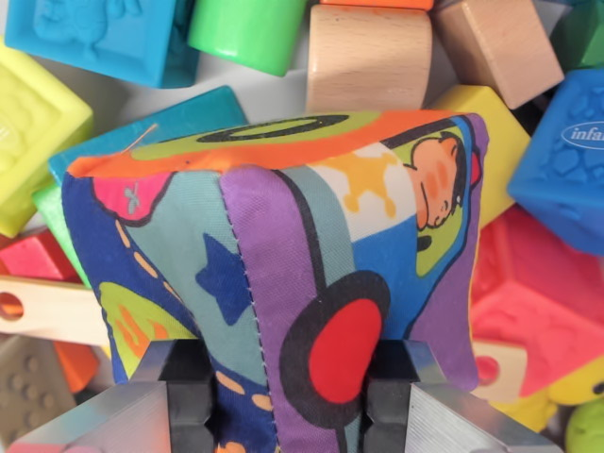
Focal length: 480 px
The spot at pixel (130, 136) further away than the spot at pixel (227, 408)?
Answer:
Yes.
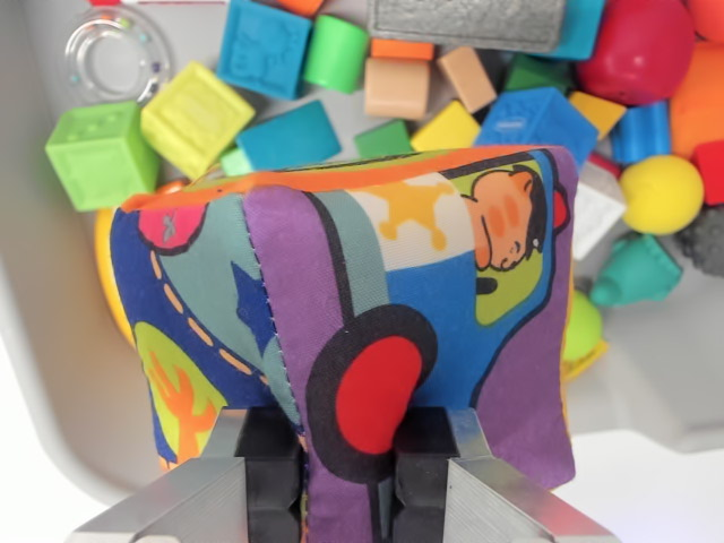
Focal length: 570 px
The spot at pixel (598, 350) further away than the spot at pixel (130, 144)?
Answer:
Yes.
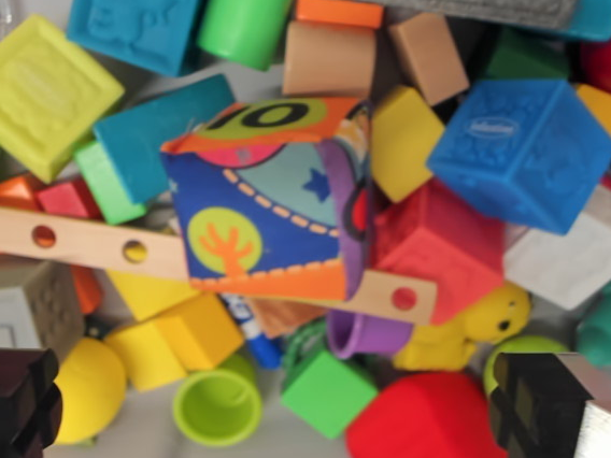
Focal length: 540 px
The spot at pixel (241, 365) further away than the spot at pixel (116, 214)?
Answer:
Yes.
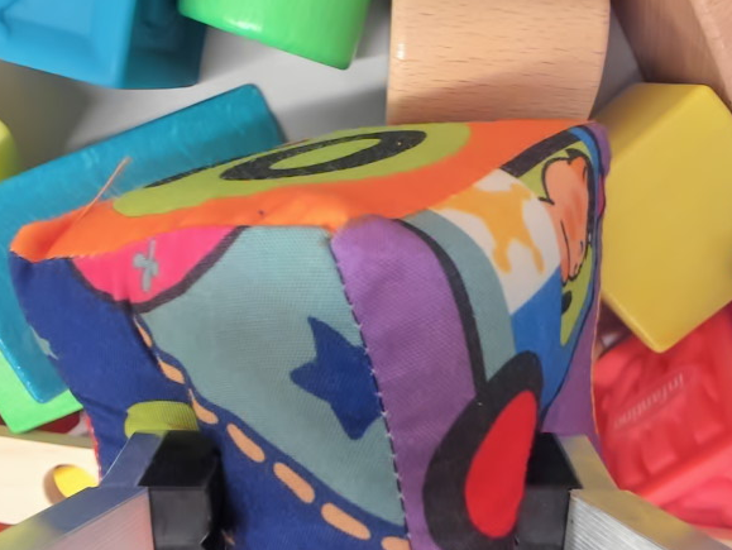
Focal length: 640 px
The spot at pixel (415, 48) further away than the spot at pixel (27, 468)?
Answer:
No.
